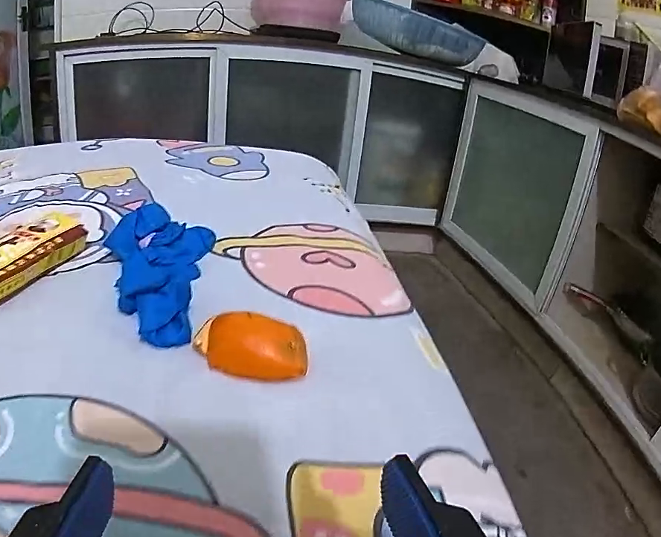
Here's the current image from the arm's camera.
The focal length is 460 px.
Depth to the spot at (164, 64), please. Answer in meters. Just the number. 1.253
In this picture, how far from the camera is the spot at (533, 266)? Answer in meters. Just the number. 1.297
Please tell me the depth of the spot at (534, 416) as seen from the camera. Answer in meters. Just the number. 1.073
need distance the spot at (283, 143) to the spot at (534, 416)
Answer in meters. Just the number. 1.124
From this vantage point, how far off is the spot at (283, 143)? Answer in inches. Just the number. 58.6
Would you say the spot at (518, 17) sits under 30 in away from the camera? No.
